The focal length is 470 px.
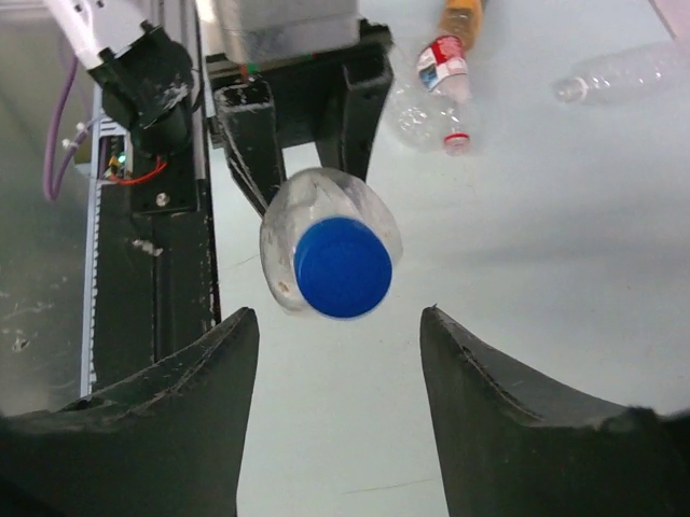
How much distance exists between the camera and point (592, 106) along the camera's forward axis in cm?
63.4

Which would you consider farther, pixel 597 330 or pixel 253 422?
pixel 597 330

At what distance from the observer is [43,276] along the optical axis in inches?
18.65

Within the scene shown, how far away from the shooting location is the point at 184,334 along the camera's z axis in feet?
1.517

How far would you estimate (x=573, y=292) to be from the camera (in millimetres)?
518

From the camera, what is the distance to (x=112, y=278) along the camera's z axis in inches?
18.84

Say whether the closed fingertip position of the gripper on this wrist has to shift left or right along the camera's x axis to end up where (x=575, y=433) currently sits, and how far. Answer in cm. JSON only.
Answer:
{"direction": "right", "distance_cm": 2.6}

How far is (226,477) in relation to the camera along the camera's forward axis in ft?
0.358

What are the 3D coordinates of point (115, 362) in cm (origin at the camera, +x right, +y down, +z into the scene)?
(-22.2, 10.1, 44.5)

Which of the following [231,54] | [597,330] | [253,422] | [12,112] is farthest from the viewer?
[12,112]

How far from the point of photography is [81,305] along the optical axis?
0.464 m

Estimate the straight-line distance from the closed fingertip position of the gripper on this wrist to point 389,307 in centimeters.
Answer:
34.9

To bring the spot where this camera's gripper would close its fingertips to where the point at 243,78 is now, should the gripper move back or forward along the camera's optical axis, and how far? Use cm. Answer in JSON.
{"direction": "forward", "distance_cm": 3.3}

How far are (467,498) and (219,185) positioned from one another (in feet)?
1.629

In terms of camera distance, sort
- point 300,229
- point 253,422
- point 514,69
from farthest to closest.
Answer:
point 514,69, point 253,422, point 300,229

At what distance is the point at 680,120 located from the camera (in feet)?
2.099

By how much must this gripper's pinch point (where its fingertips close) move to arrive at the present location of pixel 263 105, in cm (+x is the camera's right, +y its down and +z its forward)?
(-3.0, -7.8, 3.2)

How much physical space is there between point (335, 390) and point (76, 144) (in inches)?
16.21

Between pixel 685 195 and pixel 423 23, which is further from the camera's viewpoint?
pixel 423 23

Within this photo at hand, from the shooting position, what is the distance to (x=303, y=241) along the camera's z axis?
0.466 feet

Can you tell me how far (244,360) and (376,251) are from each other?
0.049m

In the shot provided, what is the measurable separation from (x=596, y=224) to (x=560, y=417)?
56.7 cm

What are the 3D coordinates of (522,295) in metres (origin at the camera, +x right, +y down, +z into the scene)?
(0.194, 0.041, 0.511)

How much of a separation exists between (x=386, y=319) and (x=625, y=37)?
59.3 centimetres

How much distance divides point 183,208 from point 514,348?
389 mm

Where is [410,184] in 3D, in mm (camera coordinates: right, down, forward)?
(78, -88, 558)

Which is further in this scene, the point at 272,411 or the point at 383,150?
the point at 383,150
